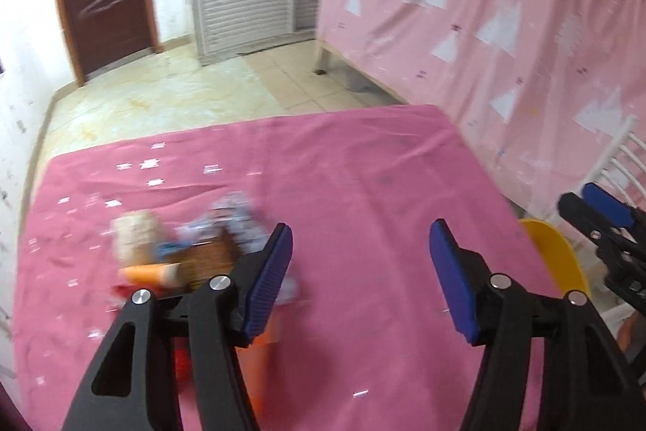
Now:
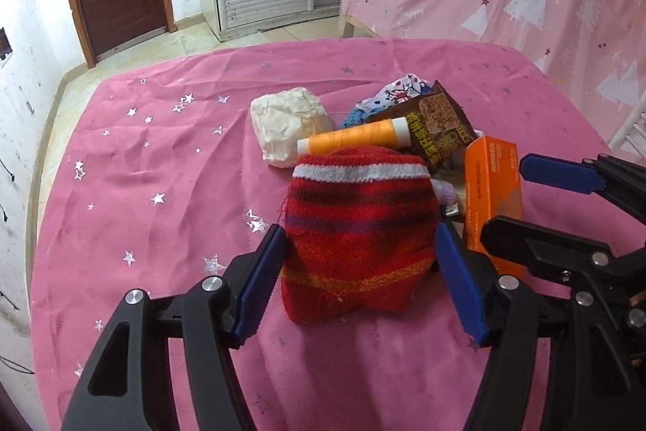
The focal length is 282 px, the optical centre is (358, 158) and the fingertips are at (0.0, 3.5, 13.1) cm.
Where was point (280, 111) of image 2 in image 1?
[118, 239]
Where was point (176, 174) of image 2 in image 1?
[82, 264]
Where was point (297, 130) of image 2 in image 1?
[128, 256]
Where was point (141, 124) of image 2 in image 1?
[68, 214]
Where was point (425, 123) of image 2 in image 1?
[198, 269]
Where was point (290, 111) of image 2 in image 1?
[122, 241]
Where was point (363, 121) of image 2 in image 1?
[164, 257]
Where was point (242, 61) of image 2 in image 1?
[135, 157]
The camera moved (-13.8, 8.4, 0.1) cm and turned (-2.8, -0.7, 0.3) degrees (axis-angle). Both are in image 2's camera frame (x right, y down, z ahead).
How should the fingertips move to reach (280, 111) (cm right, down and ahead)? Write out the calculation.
Match in image 1: (118, 239)
Lens distortion: too large to triangulate
Depth by eye ≈ 16.2 cm
Right of the camera ≈ -4.7 cm
Down from the camera ≈ -2.8 cm
From the fingertips = (right, down, depth) - fingertips = (-4.7, -2.8, 16.2) - (0.0, 3.5, 13.1) = (-4.7, -6.3, 3.1) cm
Would closing now pinch that exact spot? no
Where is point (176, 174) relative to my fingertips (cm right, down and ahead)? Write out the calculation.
Match in image 1: (82, 264)
Lens distortion: too large to triangulate
Depth by eye ≈ 15.8 cm
Right of the camera ≈ -12.0 cm
Down from the camera ≈ 1.1 cm
From the fingertips = (right, down, depth) - fingertips = (-12.0, 1.1, 15.8) - (0.0, 3.5, 13.1) = (-12.0, -2.4, 2.7) cm
Would closing now pinch that exact spot? no
